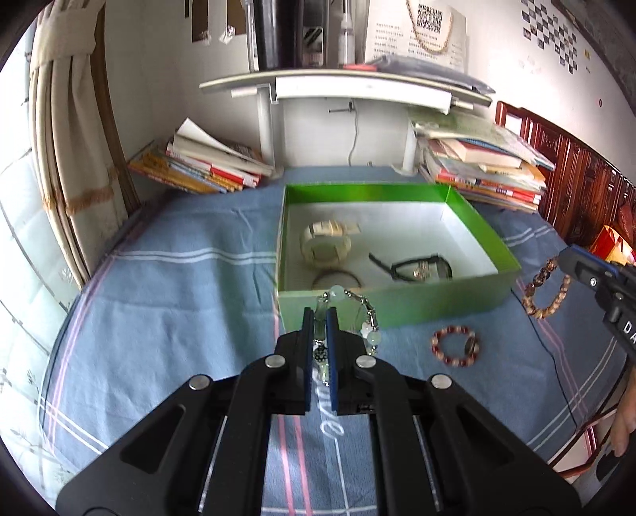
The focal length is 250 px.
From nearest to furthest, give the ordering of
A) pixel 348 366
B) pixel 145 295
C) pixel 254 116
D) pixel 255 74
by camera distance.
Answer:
pixel 348 366
pixel 255 74
pixel 145 295
pixel 254 116

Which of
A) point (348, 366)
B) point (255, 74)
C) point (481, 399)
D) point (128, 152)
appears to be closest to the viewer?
point (348, 366)

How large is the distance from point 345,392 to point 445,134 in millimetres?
403

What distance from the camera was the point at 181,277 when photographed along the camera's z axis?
0.305m

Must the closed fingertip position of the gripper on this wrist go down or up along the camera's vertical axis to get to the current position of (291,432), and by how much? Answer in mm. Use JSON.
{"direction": "down", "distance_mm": 120}

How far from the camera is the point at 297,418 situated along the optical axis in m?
0.177

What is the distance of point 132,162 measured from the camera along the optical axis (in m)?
0.381

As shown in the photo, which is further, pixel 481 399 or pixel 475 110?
pixel 475 110

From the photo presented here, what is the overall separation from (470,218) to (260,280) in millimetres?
310

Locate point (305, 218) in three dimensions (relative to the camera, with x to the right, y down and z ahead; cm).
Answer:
(-1.8, -5.2, 36.7)

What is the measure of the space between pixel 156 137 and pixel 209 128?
154mm

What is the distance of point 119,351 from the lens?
0.682 feet

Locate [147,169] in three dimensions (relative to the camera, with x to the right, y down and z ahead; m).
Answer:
(-0.357, -0.174, 0.402)

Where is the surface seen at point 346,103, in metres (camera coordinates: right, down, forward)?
(0.067, -0.350, 0.497)

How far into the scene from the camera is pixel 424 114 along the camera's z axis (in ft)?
1.287

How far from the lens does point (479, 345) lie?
21.9 cm

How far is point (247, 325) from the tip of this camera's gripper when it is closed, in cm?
15.0

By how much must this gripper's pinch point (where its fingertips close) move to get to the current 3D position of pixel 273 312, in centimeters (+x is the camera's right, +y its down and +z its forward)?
(-5.0, 3.2, 13.6)

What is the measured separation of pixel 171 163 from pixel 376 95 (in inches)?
15.85

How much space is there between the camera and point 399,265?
0.953 ft

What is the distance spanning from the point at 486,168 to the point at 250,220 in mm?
442

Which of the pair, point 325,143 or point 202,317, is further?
point 325,143

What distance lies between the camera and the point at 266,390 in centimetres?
6.3

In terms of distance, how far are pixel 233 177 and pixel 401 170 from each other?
1.302 ft

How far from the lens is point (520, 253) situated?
0.328 m

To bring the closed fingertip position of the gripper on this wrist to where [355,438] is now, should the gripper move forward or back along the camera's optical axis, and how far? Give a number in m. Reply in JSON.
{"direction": "forward", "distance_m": 0.032}
